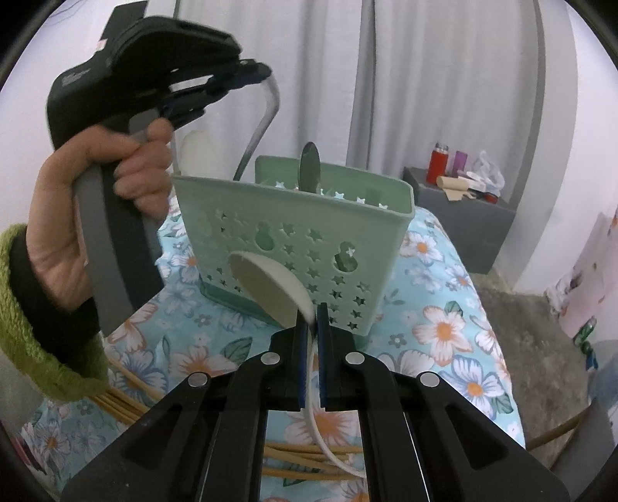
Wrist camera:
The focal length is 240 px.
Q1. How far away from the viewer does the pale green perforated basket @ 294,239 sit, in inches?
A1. I'd estimate 6.1in.

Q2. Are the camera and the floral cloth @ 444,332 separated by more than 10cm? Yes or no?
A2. Yes.

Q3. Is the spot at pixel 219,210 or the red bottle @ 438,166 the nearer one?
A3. That would be the spot at pixel 219,210.

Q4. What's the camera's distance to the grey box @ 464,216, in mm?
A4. Estimated at 892mm.

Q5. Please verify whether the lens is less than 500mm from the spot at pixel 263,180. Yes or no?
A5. Yes.

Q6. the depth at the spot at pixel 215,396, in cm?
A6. Estimated at 6.2cm.

